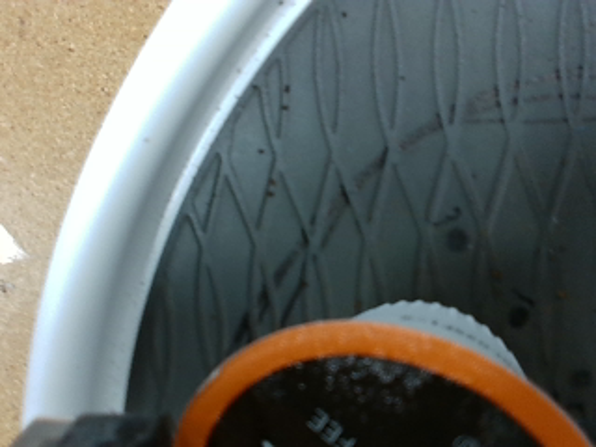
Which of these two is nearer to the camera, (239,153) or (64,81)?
(239,153)

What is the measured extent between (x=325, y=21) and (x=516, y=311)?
6.0cm

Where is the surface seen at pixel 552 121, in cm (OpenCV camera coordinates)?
(4.0, -1.7, 9.5)

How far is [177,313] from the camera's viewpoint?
0.352 ft

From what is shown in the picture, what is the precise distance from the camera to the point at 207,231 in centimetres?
10.4

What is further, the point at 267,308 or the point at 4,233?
the point at 4,233

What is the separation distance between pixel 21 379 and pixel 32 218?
88 mm

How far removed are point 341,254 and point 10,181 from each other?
0.847 ft

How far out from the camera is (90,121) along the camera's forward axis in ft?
0.956

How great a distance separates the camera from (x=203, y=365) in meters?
0.108

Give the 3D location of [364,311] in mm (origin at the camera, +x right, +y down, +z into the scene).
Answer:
(10, 16, 103)

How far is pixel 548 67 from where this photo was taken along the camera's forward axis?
0.094m

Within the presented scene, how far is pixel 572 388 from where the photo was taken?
0.099m

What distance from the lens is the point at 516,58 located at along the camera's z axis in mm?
95

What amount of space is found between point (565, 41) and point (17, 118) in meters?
0.281

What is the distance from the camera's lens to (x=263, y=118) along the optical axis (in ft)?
0.330

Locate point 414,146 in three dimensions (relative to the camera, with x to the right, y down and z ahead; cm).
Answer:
(1.8, -1.3, 9.8)

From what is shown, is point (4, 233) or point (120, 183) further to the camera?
point (4, 233)

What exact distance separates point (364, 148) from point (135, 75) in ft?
0.130

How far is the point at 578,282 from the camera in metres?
0.097

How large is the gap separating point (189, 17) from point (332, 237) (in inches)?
1.71
